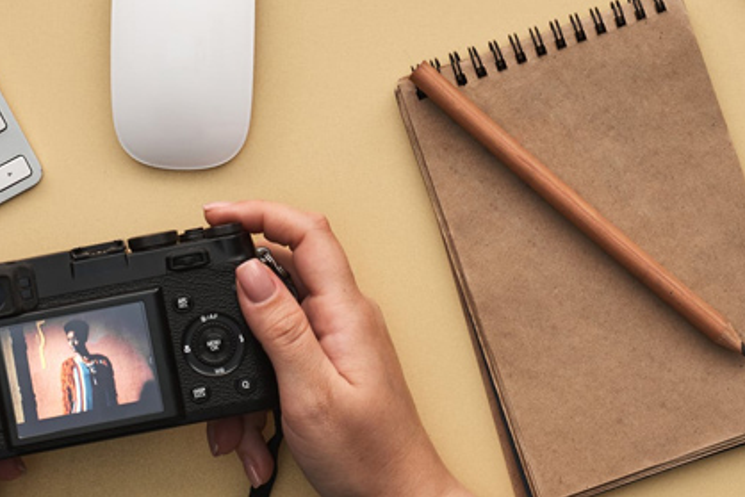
Going straight from the wooden pencil seen at (x=576, y=209) to the digital camera seen at (x=100, y=342) covers 19 cm.
The Euclidean distance from the white computer mouse seen at (x=184, y=27) to the kraft spiral notebook seen at (x=567, y=293) measures 19 cm.
The range from the camera to the digital camera seen at (x=100, y=342) is 46 cm.
